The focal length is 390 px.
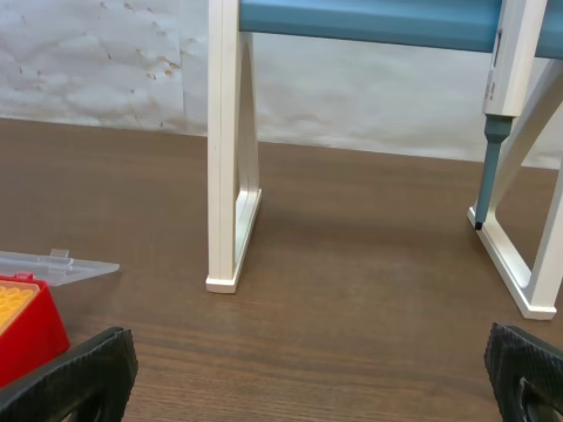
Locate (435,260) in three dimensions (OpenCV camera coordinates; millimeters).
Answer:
(164, 53, 394)

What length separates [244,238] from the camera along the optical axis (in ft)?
1.295

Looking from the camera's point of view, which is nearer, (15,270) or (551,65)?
(551,65)

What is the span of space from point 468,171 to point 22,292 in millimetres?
565

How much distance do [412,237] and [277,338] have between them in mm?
206

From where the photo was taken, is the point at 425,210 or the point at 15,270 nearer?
the point at 15,270

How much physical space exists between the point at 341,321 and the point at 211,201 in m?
0.149

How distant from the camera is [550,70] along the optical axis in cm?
30.6

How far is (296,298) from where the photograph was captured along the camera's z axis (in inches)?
13.63

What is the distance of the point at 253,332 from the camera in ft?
1.031

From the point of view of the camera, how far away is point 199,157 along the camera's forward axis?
1.889ft

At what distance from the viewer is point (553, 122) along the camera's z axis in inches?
22.34

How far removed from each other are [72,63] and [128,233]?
13.99 inches

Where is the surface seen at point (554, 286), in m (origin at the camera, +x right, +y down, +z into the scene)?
(0.239, 0.066, 0.316)

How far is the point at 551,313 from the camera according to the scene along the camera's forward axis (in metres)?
0.322

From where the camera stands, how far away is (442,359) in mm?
293

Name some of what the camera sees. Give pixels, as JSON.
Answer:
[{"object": "pipette", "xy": [488, 158]}]
